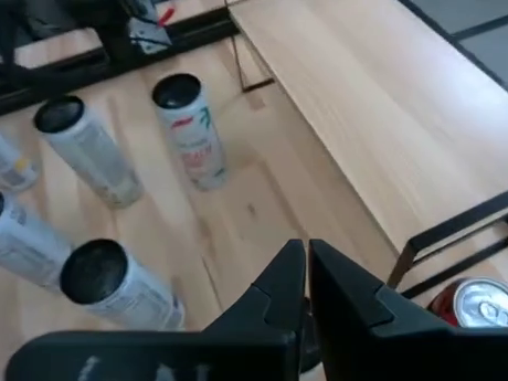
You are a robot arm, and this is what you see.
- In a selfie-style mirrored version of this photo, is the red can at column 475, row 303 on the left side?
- Yes.
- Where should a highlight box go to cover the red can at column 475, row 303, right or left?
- Right.
